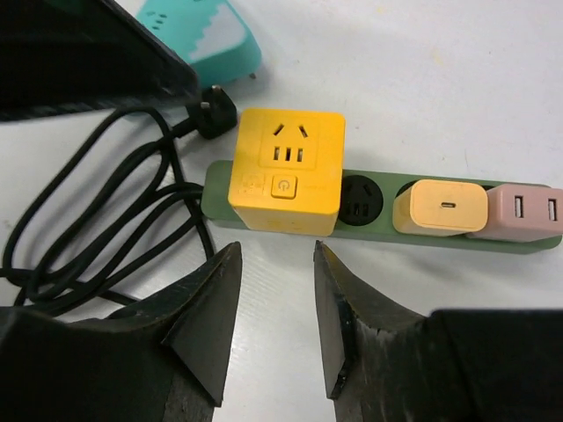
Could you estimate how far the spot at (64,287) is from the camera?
about 25.4 centimetres
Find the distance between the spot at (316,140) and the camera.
about 18.8 centimetres
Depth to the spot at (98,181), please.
about 29.0 centimetres
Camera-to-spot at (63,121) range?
about 30.7 centimetres
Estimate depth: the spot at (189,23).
about 27.6 centimetres
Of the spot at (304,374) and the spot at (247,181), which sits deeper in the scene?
the spot at (304,374)
